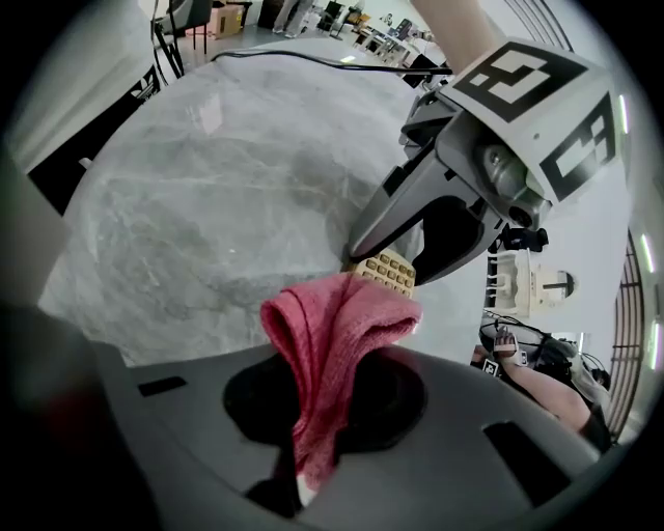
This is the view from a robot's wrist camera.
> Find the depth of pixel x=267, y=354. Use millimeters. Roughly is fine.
65 millimetres
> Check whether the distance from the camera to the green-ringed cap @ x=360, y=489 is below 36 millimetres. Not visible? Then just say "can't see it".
can't see it
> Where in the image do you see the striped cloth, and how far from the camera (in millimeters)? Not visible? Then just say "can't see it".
can't see it
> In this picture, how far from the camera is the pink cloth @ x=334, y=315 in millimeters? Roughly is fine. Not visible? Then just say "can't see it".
82 millimetres
